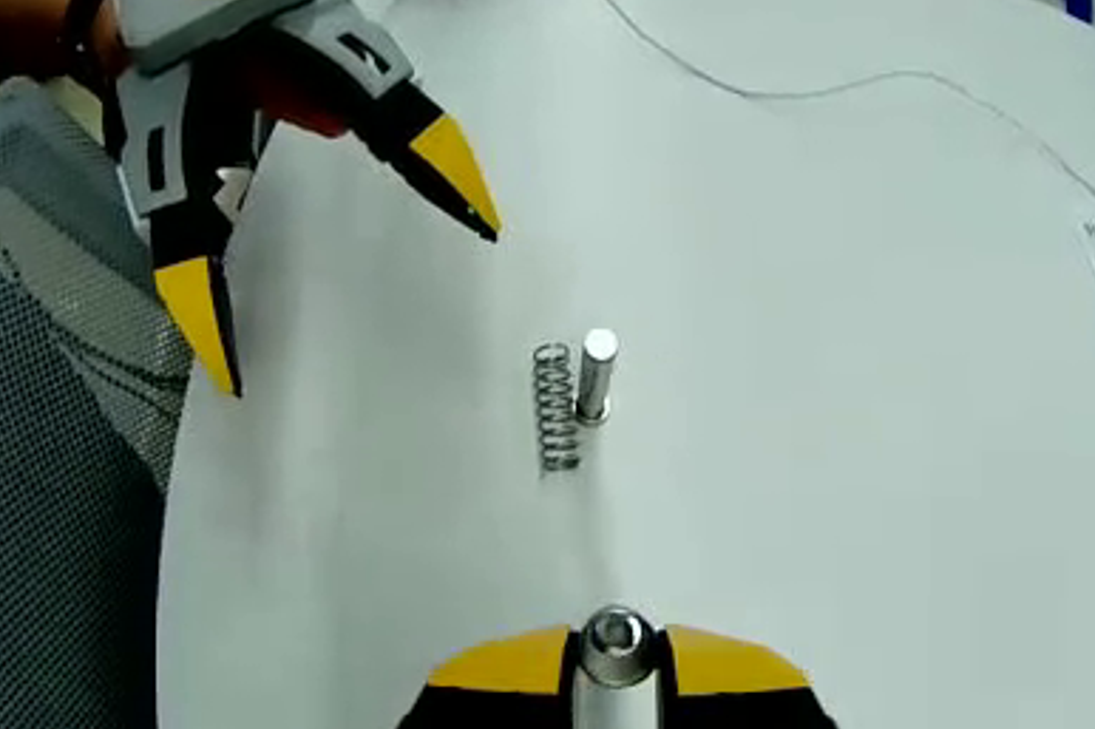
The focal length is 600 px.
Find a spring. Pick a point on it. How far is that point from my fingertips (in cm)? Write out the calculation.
Where the fingertips would meet: pixel (639, 621), depth ≈ 12.5 cm
Spring: pixel (557, 429), depth ≈ 24.0 cm
Ahead = object depth − fingertip depth = 24.0 − 12.5 = 11.5 cm
Right of the fingertips ≈ -3.0 cm
Down from the fingertips ≈ -2.9 cm
Total distance = √(ahead² + right² + down²) = √(11.5² + (-3.0)² + (-2.9)²) = 12.2 cm
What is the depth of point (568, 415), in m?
0.24
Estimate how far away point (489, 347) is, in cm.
25.8
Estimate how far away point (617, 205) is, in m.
0.30
